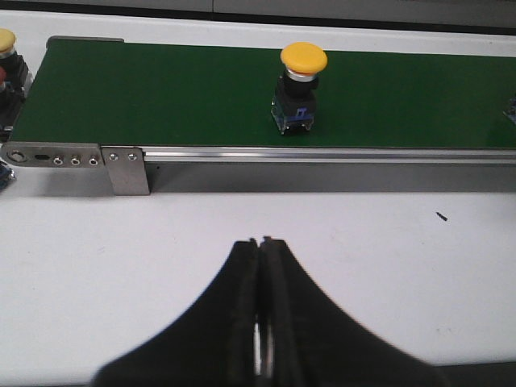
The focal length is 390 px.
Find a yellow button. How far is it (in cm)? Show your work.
Location: (305, 58)
Endpoints: (280, 58), (326, 58)
Apparent span = 326 − 280 = 46 px
True span ≈ 3.8 cm
Depth = focal length × true span ÷ apparent span = 390 × 3.8 ÷ 46 = 32.2 cm
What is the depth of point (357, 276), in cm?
36.0
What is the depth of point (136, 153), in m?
0.345
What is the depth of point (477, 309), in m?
0.351
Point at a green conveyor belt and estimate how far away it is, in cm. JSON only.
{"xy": [105, 93], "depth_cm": 37.9}
